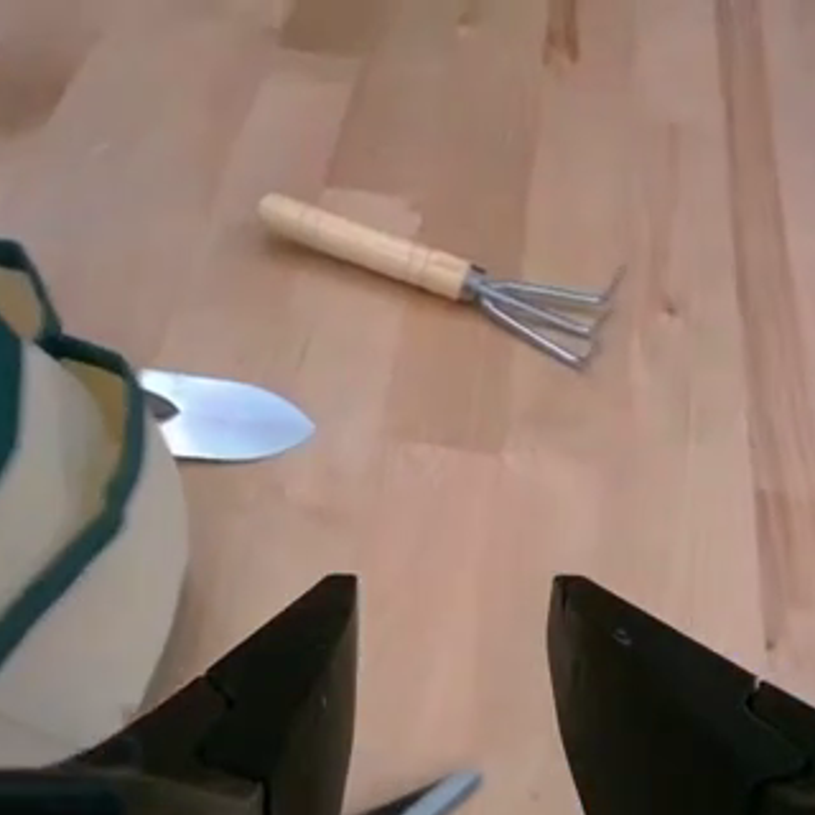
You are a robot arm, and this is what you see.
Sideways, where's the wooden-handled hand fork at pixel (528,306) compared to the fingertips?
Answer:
Maybe 0.054 meters right.
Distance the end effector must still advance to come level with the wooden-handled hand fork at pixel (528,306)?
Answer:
0.255 meters.
